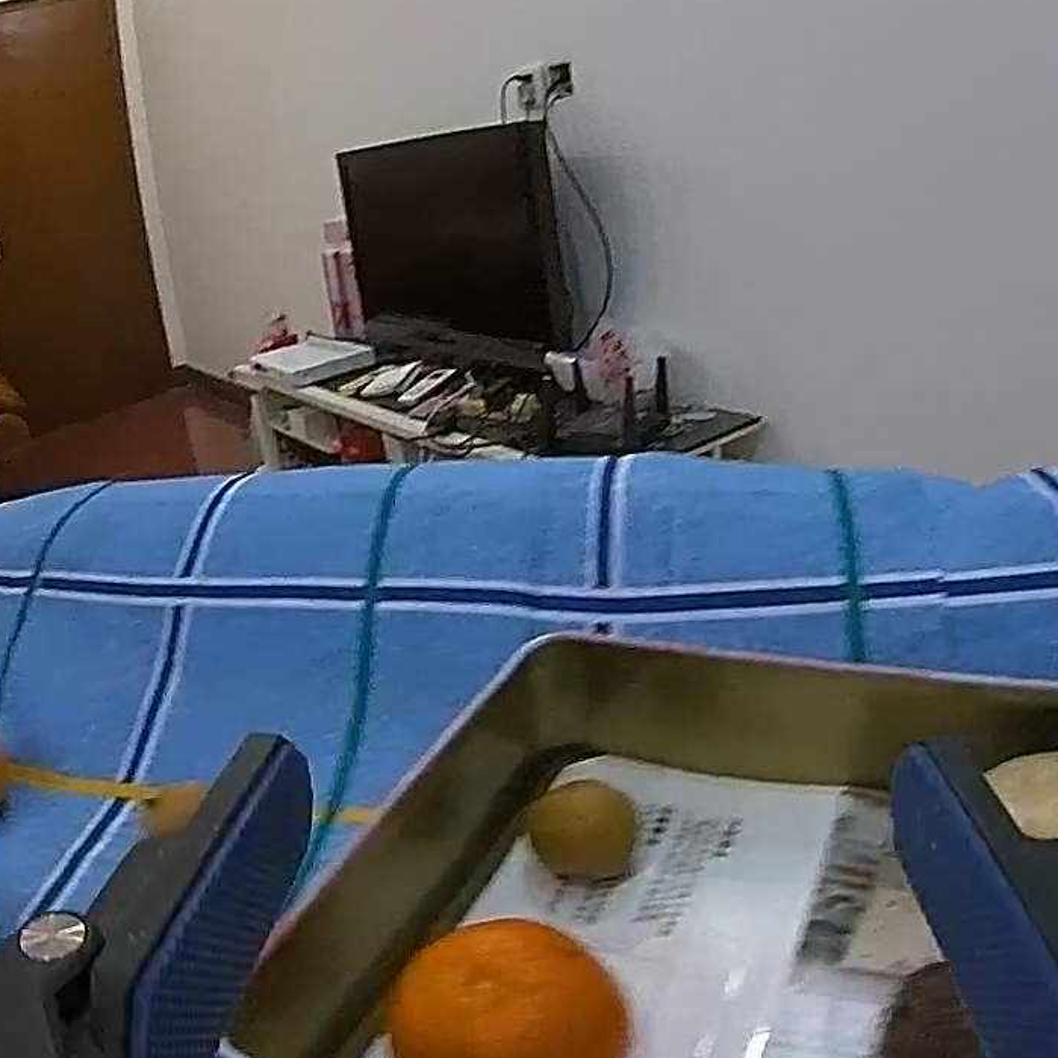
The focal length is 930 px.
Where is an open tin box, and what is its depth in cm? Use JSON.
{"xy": [889, 686], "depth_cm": 22.2}
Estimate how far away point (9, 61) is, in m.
3.340
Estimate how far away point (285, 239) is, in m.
2.914
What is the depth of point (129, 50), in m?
3.732
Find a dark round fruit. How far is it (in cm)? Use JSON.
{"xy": [949, 1046], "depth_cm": 13.9}
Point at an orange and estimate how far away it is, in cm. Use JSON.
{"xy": [507, 1025], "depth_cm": 14.9}
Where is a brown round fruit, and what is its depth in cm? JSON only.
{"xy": [581, 825], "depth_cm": 21.9}
